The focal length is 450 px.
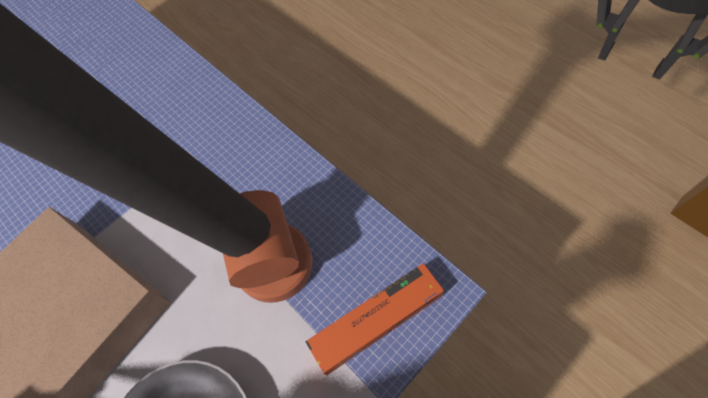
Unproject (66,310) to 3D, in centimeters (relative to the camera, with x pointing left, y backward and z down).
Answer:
(37.4, -58.0, 14.6)

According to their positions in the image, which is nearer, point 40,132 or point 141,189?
point 40,132

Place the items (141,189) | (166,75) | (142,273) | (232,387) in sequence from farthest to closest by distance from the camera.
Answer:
(166,75), (142,273), (232,387), (141,189)

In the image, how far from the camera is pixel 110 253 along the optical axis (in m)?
0.65

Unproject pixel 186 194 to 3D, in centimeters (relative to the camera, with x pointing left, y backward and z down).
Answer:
(14.2, -37.9, -0.4)

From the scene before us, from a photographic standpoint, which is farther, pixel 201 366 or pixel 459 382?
pixel 459 382

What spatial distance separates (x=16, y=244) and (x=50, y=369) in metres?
0.19

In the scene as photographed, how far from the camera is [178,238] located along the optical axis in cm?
68.8

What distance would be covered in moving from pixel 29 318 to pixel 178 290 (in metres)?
0.18

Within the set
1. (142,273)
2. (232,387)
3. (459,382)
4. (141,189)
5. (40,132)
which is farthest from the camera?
(459,382)

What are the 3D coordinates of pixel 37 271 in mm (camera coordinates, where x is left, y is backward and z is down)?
(432, -607, 99)

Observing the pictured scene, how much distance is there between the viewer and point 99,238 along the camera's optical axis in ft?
2.29

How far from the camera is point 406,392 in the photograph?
1214 millimetres

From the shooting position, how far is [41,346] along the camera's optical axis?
0.56 meters

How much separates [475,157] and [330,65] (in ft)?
2.19

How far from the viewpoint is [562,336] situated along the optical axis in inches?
49.21

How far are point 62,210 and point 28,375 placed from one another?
0.901 ft

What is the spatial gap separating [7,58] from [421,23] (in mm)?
1751

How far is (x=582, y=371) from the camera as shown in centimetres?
120.7

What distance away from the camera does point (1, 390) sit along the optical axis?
54.2cm

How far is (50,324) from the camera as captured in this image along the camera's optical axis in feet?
1.88

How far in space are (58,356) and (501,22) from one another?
70.41 inches

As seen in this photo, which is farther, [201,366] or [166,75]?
[166,75]
